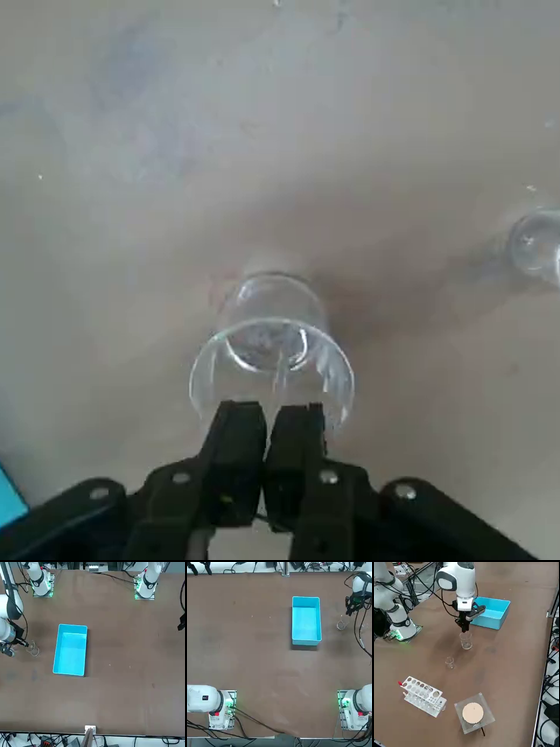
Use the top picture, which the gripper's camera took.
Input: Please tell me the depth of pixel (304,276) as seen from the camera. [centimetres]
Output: 29.9
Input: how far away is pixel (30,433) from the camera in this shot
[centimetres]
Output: 32.6
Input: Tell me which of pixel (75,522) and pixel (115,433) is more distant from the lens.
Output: pixel (115,433)
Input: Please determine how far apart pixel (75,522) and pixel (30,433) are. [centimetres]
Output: 28.1
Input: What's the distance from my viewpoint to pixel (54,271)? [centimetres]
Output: 29.6
